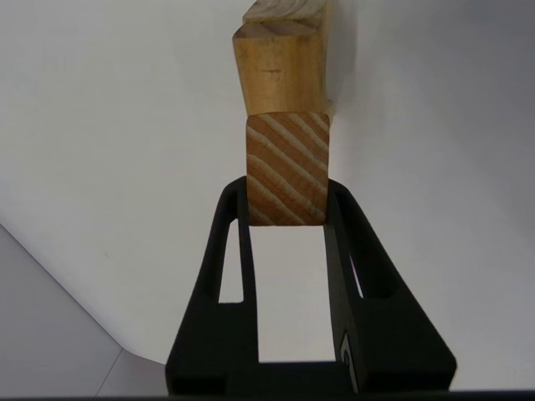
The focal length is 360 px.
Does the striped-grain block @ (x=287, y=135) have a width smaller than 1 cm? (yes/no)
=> No.
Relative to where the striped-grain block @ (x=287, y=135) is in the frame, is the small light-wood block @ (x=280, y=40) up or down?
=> Up.
